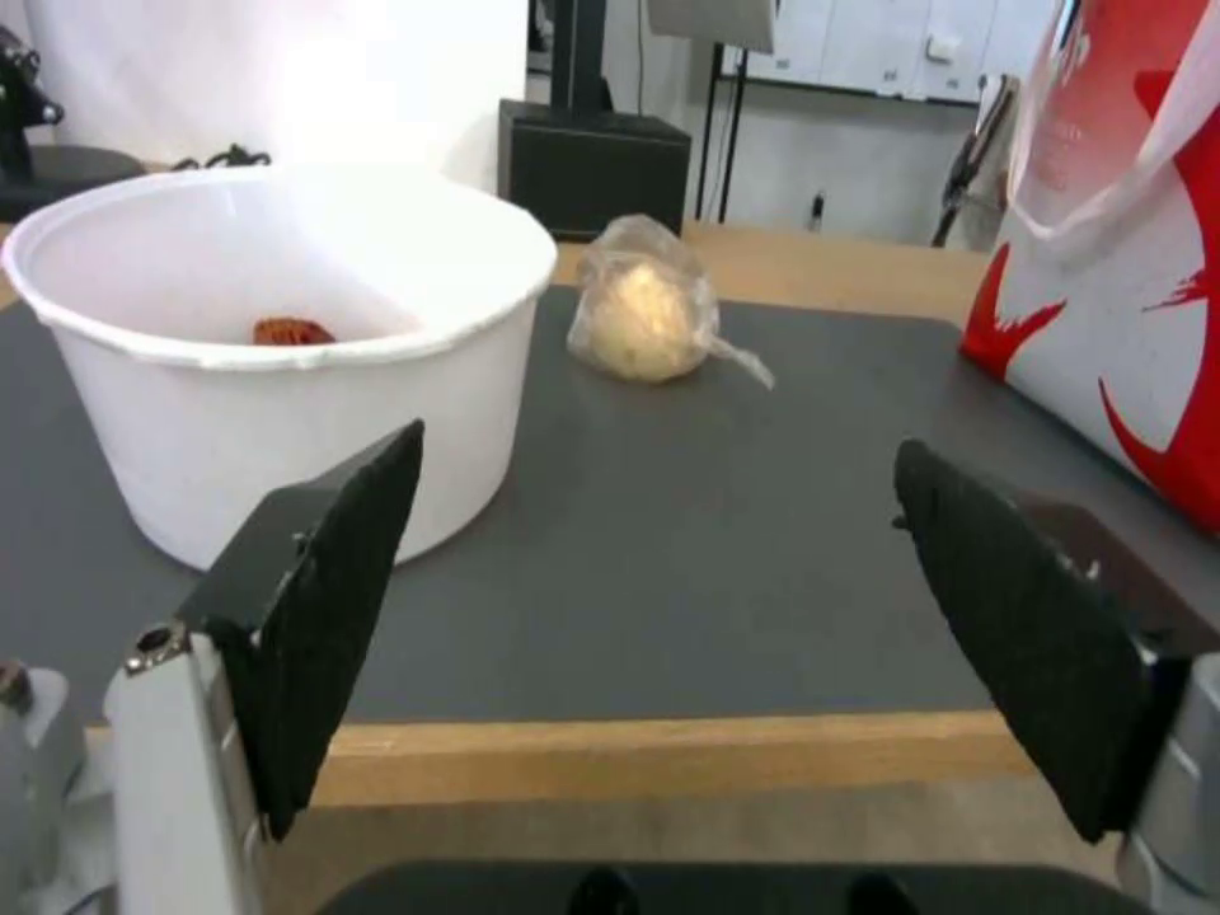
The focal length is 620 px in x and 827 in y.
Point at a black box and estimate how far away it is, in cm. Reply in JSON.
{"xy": [578, 169], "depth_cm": 66.1}
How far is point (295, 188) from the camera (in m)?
0.384
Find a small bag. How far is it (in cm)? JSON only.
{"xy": [646, 325], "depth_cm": 42.9}
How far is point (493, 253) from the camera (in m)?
0.370
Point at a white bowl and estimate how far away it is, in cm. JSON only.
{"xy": [150, 275], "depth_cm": 32.0}
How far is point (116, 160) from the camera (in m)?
0.622
